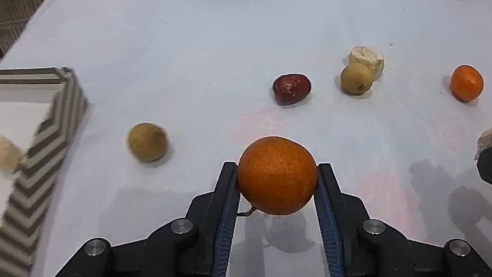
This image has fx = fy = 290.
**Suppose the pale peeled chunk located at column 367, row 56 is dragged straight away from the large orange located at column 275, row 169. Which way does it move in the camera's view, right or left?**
Right

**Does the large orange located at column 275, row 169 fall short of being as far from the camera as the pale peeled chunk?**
Yes

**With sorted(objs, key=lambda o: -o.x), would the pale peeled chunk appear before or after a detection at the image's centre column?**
Before

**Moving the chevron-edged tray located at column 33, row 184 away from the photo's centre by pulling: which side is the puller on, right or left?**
Left

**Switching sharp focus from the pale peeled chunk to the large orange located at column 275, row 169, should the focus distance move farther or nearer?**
Nearer

